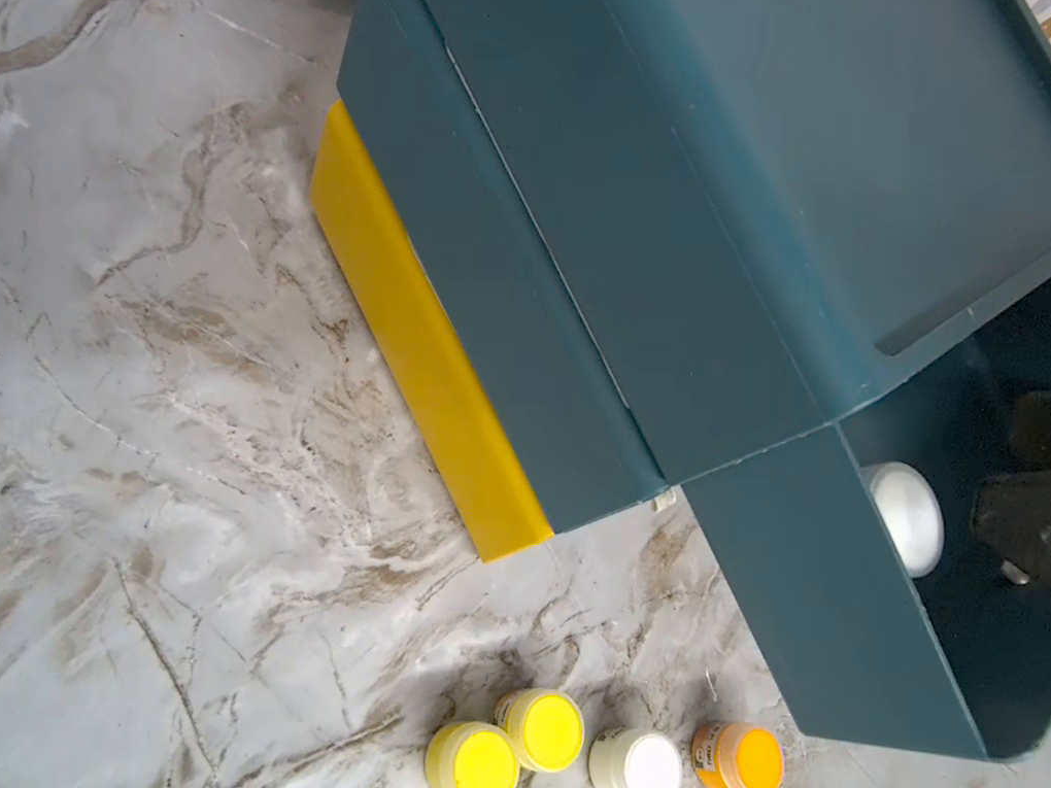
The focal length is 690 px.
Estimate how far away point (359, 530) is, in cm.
33.3
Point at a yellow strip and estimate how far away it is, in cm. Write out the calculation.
Location: (427, 358)
Opposite edges: (322, 141), (519, 549)
Apparent span = sqrt((519 - 322)**2 + (549 - 141)**2) = 453 px
Actual span ~ 19.6 cm
Distance = focal length * actual span / apparent span = 690 * 19.6 / 453 = 29.9 cm
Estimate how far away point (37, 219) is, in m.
0.313
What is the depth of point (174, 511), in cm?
30.4
